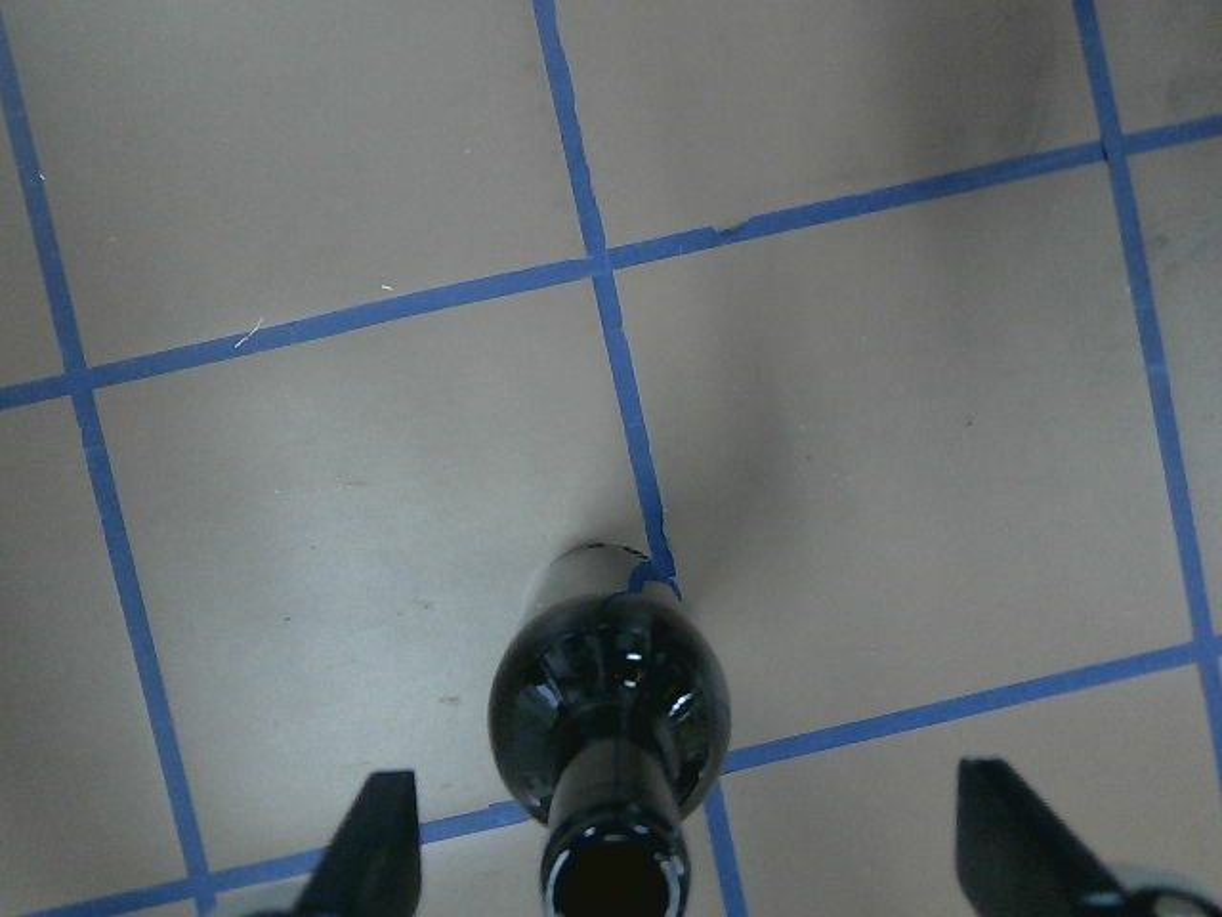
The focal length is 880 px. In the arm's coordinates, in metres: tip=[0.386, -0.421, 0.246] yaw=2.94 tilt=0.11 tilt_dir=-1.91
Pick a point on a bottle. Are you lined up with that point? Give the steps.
Bottle: pixel (608, 707)
Where the gripper would land: (655, 671)
Error right in the image: about -0.013 m
Error up in the image: about -0.007 m
Image right, in the arm's axes = (cos(yaw), sin(yaw)) = (cos(2.94), sin(2.94)) = (-0.980, 0.200)
Image up, in the arm's axes = (-sin(yaw), cos(yaw)) = (-0.200, -0.980)
Move = error right * image right + error up * image up = -0.013 * (-0.980, 0.200) + (-0.007) * (-0.200, -0.980) = (0.014, 0.004) m
Target = tip + move = (0.386, -0.421) + (0.014, 0.004) = (0.400, -0.417) m
Distance to move = sqrt(0.014^2 + 0.004^2) = 0.015 m
Lined up (within 0.02 m)? 0.015 < 0.02, so yes
